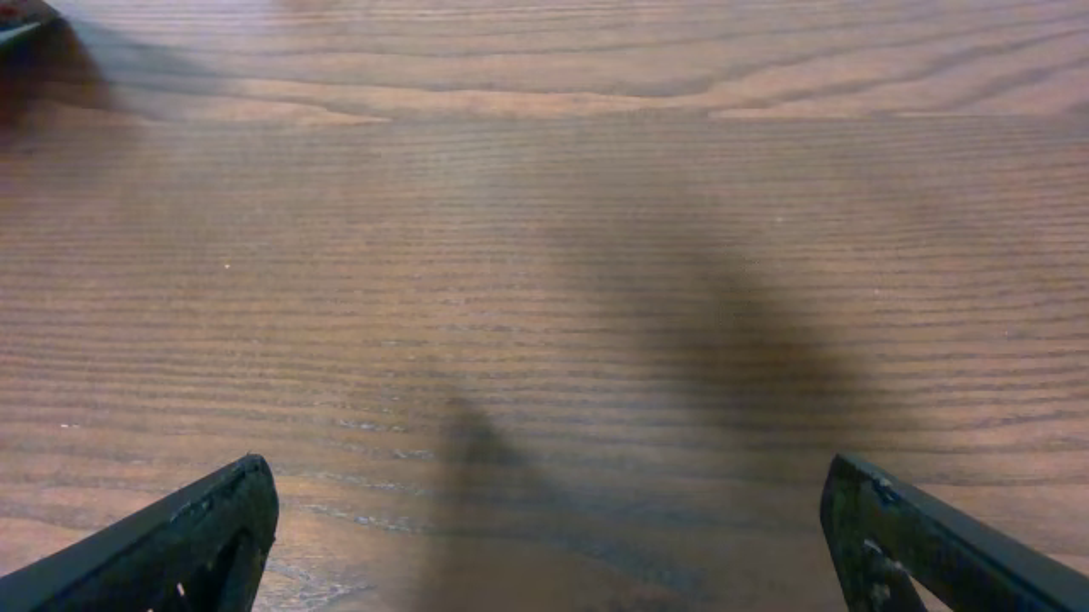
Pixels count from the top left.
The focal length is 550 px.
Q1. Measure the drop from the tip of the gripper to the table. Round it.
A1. 6 centimeters

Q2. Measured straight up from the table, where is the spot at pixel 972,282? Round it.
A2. 0 centimeters

